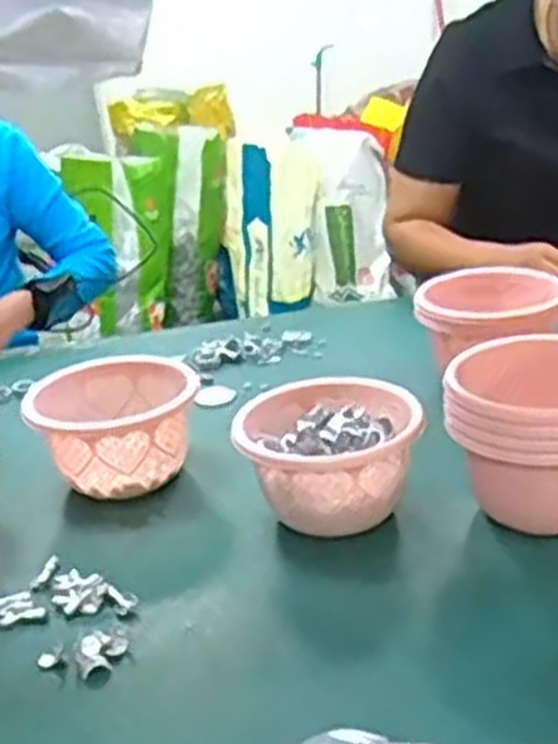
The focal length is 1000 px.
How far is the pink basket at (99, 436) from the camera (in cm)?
90.4
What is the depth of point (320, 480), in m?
0.78
